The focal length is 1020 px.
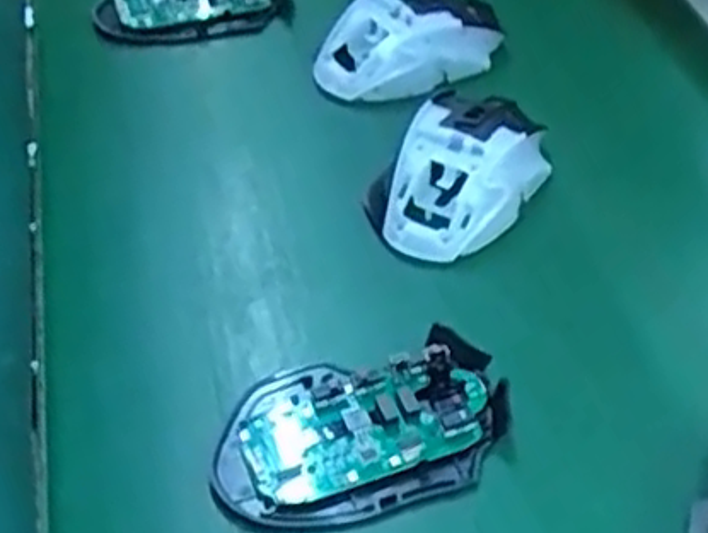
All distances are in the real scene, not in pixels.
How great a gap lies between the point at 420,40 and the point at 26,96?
21.8cm

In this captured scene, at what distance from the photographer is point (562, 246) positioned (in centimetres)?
48.1

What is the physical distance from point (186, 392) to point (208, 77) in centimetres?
22.3

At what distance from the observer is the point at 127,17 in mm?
601

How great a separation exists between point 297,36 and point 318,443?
11.51 inches

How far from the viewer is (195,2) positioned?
62.1cm

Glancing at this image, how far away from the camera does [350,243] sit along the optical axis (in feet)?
1.561

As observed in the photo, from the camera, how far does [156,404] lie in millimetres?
420

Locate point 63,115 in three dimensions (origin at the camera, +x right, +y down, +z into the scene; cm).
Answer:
(-15.9, -8.3, 57.2)

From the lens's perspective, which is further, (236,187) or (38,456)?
(236,187)

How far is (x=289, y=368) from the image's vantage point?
1.400ft

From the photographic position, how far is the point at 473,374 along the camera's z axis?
0.410m

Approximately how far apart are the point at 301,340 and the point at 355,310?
28 millimetres

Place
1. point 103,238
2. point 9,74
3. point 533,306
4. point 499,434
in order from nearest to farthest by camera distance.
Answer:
point 499,434
point 533,306
point 103,238
point 9,74

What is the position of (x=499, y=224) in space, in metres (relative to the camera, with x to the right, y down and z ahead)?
(0.068, -0.020, 0.478)

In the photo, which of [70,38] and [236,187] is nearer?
[236,187]

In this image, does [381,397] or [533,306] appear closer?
[381,397]

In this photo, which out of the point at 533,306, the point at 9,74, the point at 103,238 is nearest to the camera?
the point at 533,306

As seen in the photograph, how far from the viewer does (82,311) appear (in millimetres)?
469

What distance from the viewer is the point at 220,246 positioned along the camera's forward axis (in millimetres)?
481

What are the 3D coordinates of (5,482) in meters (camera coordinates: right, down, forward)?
(-0.133, 0.083, 0.400)

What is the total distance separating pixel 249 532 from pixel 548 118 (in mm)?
279

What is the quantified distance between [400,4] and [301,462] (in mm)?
284
